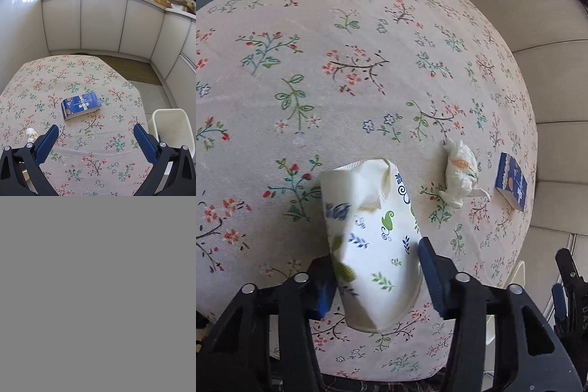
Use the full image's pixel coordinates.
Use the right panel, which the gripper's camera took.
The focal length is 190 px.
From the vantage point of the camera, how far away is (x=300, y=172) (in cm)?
10.5

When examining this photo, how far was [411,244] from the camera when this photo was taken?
0.358 ft

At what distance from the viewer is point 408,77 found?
0.141 m

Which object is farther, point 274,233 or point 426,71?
point 426,71

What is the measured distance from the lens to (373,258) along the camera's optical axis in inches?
3.40

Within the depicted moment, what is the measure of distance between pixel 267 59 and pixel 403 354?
324 millimetres

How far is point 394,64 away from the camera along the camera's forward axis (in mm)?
132

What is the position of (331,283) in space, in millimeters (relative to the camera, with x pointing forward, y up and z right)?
(83, -44, -30)

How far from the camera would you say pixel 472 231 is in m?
0.207

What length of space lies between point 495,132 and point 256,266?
0.304 meters

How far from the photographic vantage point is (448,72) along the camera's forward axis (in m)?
0.169

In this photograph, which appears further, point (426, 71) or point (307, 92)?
point (426, 71)

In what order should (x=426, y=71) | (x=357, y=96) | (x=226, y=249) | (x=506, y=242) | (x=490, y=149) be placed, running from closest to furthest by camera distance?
1. (x=226, y=249)
2. (x=357, y=96)
3. (x=426, y=71)
4. (x=490, y=149)
5. (x=506, y=242)

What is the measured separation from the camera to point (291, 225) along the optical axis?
0.104 metres

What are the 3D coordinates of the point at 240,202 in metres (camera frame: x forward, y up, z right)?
(0.085, -0.004, -0.091)

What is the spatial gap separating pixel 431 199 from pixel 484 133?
0.127 m
